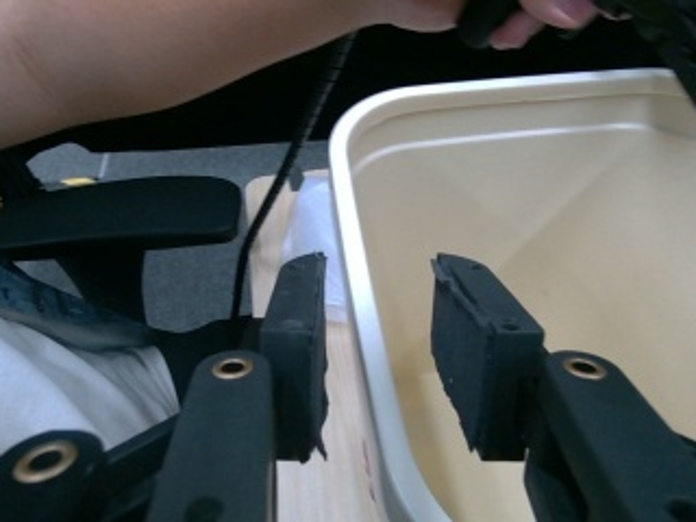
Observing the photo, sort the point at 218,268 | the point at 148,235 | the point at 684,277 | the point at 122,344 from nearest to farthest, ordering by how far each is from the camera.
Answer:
the point at 684,277 < the point at 148,235 < the point at 122,344 < the point at 218,268

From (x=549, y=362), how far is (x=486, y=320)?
12mm

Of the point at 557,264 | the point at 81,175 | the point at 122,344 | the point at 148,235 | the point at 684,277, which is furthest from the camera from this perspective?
the point at 81,175

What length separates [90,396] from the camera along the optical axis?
14.23 inches

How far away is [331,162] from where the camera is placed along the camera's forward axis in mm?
157

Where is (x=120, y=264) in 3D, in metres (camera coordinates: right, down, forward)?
(-0.244, 0.003, 0.499)

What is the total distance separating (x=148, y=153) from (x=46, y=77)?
56.09 inches

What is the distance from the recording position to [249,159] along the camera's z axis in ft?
5.178

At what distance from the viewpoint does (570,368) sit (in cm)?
7.1

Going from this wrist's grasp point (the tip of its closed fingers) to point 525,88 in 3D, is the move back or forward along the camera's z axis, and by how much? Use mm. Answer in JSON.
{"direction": "forward", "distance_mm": 78}

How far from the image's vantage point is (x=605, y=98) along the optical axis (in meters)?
0.202

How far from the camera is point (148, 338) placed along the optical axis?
528 millimetres

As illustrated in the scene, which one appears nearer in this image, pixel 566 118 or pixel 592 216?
pixel 566 118

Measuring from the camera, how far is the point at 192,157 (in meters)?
1.595

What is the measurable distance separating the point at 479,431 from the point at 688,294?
0.189m

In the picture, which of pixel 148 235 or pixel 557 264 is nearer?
pixel 557 264

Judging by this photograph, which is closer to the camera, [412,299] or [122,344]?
[412,299]

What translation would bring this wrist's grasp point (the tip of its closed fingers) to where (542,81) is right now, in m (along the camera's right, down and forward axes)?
(0.072, -0.081, 0.080)

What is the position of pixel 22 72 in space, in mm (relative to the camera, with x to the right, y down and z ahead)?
(-202, -117, 286)

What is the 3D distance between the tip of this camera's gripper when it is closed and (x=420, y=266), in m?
0.139

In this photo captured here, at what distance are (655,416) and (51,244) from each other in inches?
20.02

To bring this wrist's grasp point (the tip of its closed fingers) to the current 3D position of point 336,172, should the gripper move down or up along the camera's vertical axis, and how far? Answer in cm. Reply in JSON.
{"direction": "up", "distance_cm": 3.7}

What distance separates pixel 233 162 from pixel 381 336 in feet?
5.111

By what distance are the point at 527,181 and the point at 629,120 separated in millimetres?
49

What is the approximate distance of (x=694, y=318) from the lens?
214 mm

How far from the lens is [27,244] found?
444 mm

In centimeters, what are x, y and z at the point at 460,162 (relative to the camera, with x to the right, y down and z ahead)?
(4.9, -4.3, 20.8)
